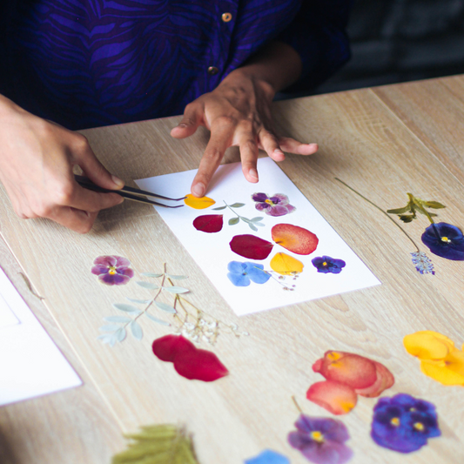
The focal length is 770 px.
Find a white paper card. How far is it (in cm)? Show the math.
Location: (223, 253)
Endpoints: (137, 180), (374, 285)
Span in pixels = sqrt((374 - 137)^2 + (285 - 180)^2) = 259 px
Real span ≈ 25.6 cm
Distance = focal length * real span / span in pixels = 770 * 25.6 / 259 = 76.1 cm
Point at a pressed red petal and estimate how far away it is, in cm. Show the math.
Location: (346, 369)
Endpoints: (316, 361), (376, 376)
Span in pixels = sqrt((376 - 316)^2 + (376 - 361)^2) = 62 px
Real span ≈ 5.4 cm
Distance = focal length * real span / span in pixels = 770 * 5.4 / 62 = 67.1 cm
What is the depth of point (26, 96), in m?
1.011
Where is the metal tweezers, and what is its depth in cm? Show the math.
Location: (128, 192)
Endpoints: (76, 181), (183, 205)
Span in pixels = sqrt((183 - 76)^2 + (205 - 181)^2) = 110 px
Real span ≈ 10.9 cm
Distance = focal length * real span / span in pixels = 770 * 10.9 / 110 = 76.3 cm
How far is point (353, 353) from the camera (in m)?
0.682
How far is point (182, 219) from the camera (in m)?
0.779
